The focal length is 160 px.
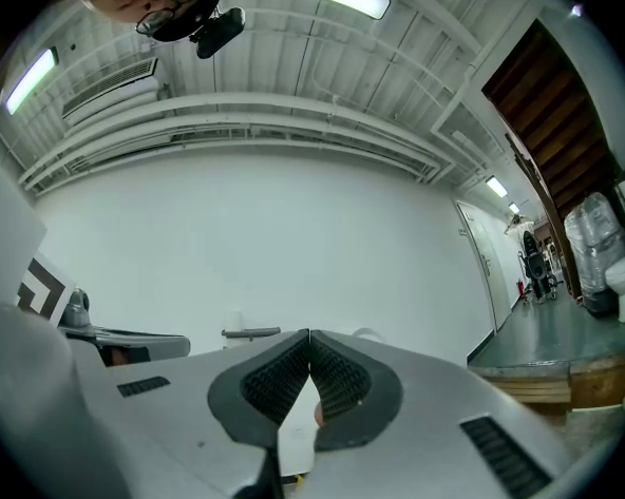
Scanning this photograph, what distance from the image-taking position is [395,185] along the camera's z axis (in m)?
1.765

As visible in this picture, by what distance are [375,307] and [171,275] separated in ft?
4.529

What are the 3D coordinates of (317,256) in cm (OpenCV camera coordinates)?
(3.3, 5.2, 110.8)

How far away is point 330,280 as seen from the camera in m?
1.066

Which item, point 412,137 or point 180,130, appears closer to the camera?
point 180,130

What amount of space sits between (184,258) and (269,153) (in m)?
1.227

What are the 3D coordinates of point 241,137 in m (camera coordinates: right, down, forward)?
(-0.689, -1.093, 1.288)

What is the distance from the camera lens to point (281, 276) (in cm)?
98.4

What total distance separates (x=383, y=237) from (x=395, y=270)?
305 mm

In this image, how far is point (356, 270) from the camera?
3.771ft

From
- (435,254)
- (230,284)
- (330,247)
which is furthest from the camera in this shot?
(435,254)

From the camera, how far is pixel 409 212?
64.00 inches

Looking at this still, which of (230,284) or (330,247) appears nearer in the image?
(230,284)

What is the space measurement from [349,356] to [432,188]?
2933 mm

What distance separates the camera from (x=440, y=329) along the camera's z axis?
1154 millimetres

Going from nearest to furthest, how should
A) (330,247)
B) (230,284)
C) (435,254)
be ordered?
(230,284)
(330,247)
(435,254)

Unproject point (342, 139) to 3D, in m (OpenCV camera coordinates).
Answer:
(0.340, -1.226, 1.565)

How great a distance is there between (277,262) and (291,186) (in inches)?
27.24

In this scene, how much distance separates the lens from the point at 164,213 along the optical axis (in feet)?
3.001

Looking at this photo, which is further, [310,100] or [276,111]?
[276,111]

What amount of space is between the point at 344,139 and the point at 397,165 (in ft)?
2.314

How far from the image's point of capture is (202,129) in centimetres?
108.1

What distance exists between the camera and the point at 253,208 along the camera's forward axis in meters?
1.125
